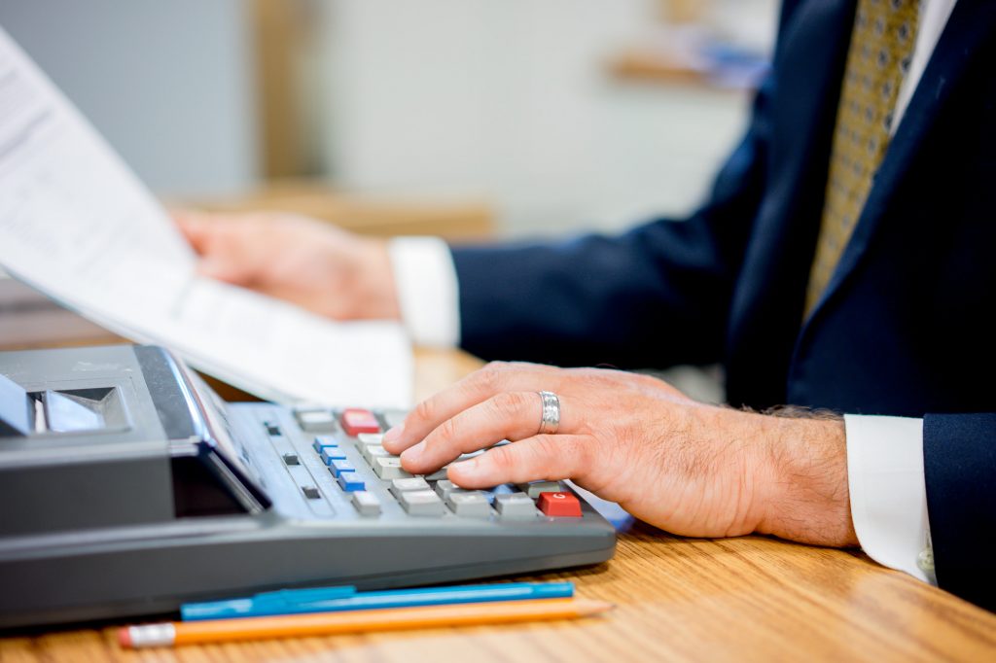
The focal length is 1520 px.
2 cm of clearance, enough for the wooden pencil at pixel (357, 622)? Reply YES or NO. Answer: YES
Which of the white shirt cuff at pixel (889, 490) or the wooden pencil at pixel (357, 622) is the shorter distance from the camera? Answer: the wooden pencil
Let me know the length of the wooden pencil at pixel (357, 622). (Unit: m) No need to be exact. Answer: about 0.18 m
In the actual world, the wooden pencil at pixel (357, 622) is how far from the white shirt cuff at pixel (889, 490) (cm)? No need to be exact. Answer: about 24 cm
